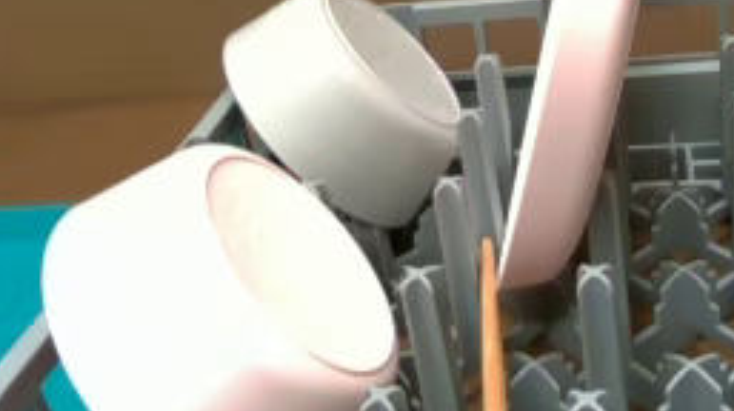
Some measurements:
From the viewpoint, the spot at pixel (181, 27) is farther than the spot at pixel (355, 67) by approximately 29.0 centimeters.
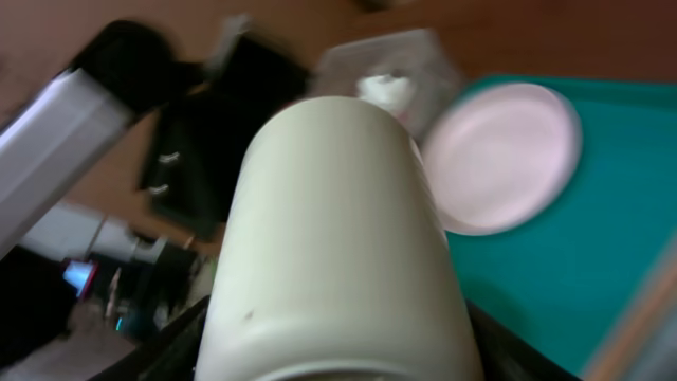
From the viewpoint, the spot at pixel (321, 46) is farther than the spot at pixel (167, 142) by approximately 76.3 centimeters.
